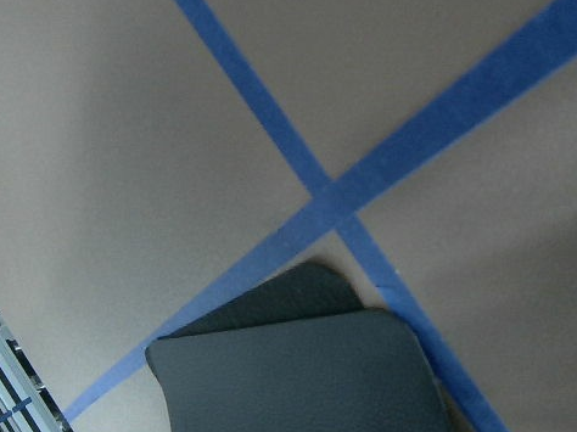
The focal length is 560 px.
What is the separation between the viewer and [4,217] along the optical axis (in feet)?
1.184

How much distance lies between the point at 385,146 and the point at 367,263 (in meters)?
0.036

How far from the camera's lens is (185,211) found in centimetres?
20.9

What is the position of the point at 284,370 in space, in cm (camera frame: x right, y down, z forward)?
(-0.1, 5.3, 19.5)

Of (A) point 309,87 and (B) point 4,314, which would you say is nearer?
(A) point 309,87

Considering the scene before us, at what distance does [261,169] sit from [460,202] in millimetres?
66

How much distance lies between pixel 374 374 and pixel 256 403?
6.7cm

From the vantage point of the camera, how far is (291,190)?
16.4 cm

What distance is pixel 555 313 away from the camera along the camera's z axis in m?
0.120

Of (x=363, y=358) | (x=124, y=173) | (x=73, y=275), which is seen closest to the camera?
(x=363, y=358)

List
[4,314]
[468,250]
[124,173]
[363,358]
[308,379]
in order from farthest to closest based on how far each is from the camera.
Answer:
1. [4,314]
2. [124,173]
3. [308,379]
4. [363,358]
5. [468,250]

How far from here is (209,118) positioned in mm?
176

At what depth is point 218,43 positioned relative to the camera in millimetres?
160

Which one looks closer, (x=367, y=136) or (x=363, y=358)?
(x=367, y=136)

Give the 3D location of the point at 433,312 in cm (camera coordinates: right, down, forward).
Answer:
(3.7, 2.5, 14.4)

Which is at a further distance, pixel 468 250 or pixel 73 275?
pixel 73 275

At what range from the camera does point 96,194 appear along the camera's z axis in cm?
25.5

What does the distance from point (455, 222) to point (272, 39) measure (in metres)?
0.066

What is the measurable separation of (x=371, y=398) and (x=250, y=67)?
102mm

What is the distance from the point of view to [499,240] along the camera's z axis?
0.122 m

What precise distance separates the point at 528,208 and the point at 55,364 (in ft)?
1.257

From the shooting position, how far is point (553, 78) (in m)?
0.101

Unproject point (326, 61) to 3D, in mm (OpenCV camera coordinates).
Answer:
(9, -37, 135)
